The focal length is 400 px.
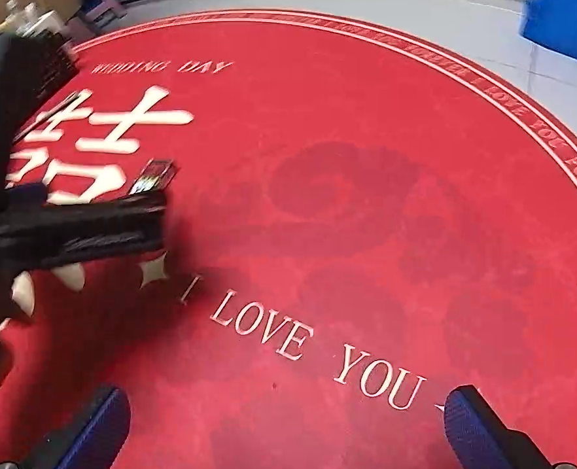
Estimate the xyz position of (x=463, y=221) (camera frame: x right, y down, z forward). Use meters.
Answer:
(0.098, -0.009, 0.211)

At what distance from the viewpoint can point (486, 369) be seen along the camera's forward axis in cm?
16.2

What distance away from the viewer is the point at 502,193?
21.6cm

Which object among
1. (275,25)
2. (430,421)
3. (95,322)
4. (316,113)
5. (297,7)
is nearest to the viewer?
(430,421)

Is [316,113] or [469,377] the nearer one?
[469,377]

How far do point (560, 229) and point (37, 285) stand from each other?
0.356m

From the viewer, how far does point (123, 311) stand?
0.230m

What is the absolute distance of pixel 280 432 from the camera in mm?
168

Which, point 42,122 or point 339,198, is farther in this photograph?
point 42,122

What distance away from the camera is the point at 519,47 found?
40.45 inches

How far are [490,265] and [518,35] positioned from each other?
129.6 centimetres

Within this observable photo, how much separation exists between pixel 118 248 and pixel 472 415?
153 mm

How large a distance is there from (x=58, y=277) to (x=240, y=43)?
302 mm

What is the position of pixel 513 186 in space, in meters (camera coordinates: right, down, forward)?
(0.137, -0.032, 0.218)

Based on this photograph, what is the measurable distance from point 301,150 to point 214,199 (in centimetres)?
6.8

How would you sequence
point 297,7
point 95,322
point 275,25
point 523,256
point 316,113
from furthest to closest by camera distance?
point 297,7
point 275,25
point 316,113
point 95,322
point 523,256

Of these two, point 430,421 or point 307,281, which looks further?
point 307,281

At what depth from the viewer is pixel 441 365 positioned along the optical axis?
0.555 ft

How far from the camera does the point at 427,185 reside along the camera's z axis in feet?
0.761

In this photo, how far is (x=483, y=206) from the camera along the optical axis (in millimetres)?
214

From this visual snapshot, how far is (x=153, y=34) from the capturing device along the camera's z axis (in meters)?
0.503

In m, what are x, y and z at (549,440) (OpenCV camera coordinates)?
(0.117, 0.088, 0.134)

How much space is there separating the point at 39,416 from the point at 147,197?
0.504ft
